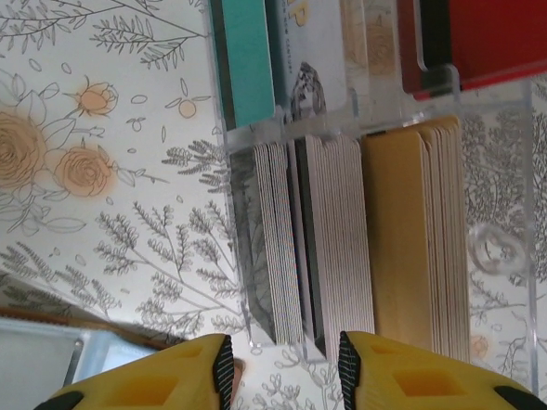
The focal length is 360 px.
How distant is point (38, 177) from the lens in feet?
0.642

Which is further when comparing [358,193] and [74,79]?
[74,79]

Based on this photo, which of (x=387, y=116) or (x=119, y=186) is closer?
(x=387, y=116)

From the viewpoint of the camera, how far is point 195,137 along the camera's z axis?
19.8cm

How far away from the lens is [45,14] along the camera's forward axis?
0.188m

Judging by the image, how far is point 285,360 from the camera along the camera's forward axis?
212mm

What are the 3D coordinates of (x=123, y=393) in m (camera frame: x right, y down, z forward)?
(-0.027, 0.034, 0.065)

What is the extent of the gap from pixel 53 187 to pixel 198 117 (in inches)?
3.42

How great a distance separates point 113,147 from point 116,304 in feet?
0.286

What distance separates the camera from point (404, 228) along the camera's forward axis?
11.5 centimetres

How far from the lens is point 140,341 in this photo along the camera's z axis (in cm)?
20.3

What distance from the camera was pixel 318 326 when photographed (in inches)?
5.45

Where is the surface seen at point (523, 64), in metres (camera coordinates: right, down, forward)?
(0.071, -0.040, 0.101)

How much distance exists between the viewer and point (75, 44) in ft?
0.625

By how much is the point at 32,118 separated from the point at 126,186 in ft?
0.196

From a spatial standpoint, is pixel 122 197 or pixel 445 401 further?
pixel 122 197

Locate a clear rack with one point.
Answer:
[493,249]

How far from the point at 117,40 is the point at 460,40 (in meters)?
0.164
